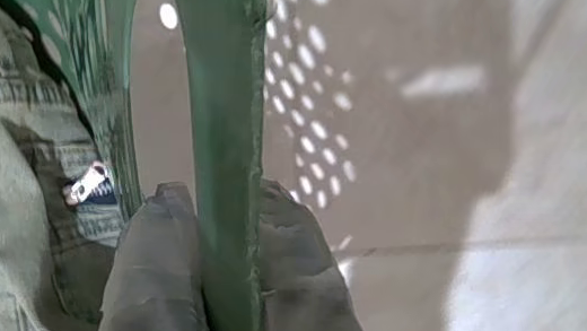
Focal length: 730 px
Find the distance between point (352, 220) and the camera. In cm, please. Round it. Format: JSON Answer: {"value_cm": 66}
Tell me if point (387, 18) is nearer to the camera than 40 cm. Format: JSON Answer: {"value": false}
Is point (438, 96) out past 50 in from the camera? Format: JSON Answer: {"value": false}
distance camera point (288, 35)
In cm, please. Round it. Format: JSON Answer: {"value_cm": 62}
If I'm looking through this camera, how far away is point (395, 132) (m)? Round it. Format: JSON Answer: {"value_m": 0.65}
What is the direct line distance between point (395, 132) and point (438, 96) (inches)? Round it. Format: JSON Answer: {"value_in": 2}
